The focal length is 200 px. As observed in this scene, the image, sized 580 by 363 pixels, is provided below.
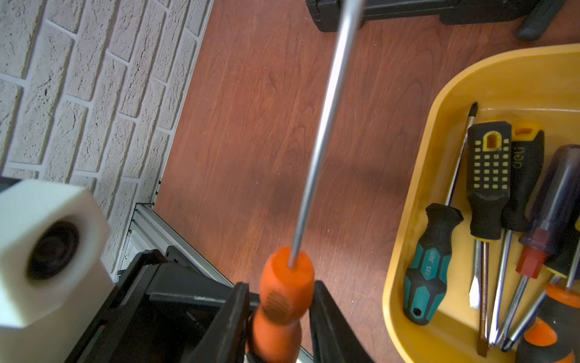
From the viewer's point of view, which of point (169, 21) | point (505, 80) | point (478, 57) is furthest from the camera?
point (169, 21)

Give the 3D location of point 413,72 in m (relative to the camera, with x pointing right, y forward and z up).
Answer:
(0.162, 0.248, 0.121)

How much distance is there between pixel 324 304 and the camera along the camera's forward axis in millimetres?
71

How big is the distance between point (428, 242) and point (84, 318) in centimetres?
25.3

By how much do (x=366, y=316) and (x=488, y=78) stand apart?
0.249 metres

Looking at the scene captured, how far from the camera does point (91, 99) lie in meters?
0.466

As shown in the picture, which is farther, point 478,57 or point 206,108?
point 206,108

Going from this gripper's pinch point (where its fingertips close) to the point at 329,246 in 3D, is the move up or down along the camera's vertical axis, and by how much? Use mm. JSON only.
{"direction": "down", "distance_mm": 34}

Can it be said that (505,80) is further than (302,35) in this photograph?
No

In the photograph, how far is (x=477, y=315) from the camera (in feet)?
0.608

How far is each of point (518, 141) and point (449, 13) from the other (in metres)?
0.148

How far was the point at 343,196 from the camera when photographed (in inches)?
10.65

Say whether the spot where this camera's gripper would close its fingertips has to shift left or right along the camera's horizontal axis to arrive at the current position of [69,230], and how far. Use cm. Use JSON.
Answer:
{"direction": "left", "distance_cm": 7.0}

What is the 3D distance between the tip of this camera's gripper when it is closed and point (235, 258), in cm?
27.5

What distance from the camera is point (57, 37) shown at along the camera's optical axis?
0.400 metres

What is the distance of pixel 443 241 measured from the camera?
0.616 ft

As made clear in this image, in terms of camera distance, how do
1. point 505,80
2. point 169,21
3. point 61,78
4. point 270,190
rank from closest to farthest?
point 505,80 < point 270,190 < point 61,78 < point 169,21

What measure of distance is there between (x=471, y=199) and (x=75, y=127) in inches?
27.44

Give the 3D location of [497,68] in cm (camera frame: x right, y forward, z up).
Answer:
(17.6, 16.4, 8.3)

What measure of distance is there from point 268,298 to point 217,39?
552mm

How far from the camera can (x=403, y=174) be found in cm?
23.7

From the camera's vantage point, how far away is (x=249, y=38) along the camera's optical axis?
1.377ft

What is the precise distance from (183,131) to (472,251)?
1.754 feet

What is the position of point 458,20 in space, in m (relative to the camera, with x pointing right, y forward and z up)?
(0.197, 0.223, 0.163)

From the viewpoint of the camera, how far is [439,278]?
0.183m

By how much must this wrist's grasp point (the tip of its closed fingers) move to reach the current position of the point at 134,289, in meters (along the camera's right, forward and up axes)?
(-0.080, 0.015, -0.006)

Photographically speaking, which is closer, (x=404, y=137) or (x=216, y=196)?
(x=404, y=137)
